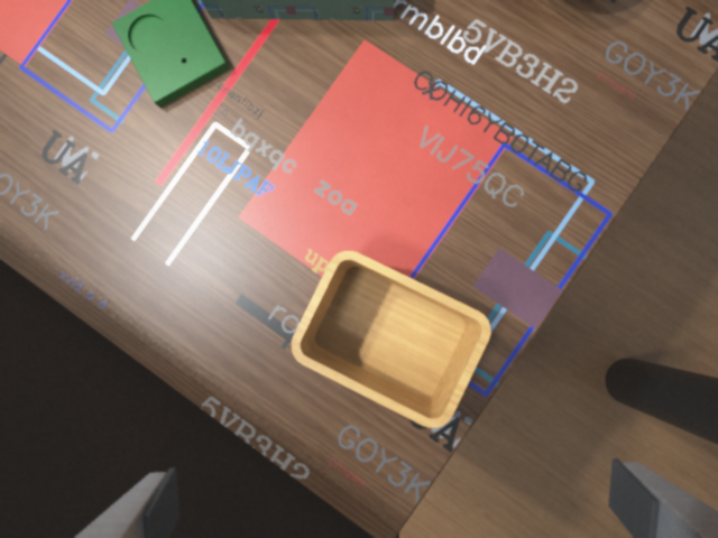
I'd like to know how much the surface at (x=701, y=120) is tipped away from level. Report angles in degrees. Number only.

0

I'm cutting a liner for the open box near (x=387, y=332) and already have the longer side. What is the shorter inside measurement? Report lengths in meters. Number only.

0.066

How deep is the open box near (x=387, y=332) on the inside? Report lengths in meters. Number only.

0.066

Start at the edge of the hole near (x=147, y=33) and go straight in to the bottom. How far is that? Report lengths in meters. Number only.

0.003

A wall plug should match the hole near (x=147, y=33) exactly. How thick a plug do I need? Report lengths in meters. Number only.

0.032

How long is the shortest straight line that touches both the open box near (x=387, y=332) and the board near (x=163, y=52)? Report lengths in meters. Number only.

0.179

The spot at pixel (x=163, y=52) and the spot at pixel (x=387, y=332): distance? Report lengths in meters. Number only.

0.275

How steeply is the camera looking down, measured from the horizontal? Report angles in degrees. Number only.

85

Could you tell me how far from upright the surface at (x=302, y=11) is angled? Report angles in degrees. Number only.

0

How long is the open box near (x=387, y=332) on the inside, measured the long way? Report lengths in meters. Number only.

0.097

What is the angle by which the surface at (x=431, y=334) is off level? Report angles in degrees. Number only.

0

